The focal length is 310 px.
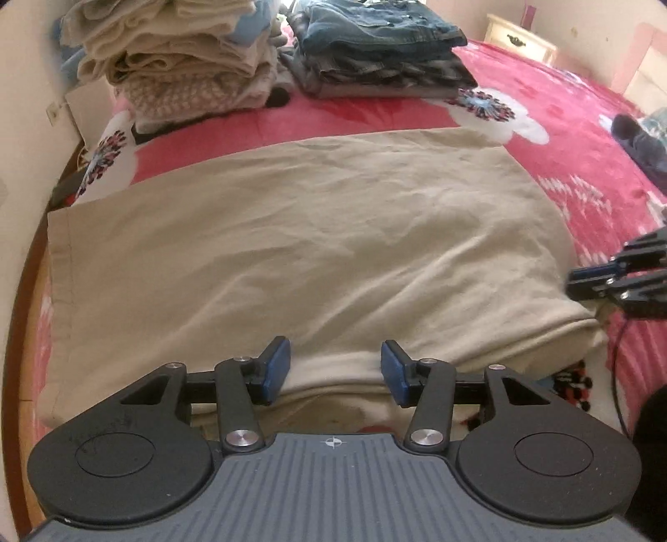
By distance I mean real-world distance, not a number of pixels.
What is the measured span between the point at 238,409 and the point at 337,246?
12.4cm

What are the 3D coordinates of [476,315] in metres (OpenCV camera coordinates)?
(0.079, 0.022, 0.160)

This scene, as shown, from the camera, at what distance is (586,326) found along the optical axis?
157mm

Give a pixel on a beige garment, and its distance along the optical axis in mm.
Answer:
(312, 234), 187 mm

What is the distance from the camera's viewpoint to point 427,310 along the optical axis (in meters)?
0.16

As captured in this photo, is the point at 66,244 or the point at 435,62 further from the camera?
the point at 435,62

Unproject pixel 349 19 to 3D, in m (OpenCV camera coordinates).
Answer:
(0.020, -0.334, 0.307)

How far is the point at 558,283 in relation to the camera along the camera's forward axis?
0.18 m

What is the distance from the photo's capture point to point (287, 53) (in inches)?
16.62

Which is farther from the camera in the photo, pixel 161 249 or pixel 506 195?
pixel 506 195

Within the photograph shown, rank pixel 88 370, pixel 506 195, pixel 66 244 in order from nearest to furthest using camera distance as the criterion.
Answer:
pixel 88 370
pixel 66 244
pixel 506 195

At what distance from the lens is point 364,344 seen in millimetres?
152

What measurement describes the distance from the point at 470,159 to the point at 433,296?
0.16 m

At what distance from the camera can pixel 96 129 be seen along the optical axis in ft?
3.32

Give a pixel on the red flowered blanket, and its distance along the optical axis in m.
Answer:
(562, 124), 0.415 m

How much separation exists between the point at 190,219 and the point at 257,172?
2.35 inches

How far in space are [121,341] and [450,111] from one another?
1.429ft

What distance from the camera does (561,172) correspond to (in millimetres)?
309

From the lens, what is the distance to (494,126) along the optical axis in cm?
35.1

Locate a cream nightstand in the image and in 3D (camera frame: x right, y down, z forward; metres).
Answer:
(521,40), at (0.917, -1.154, 0.990)
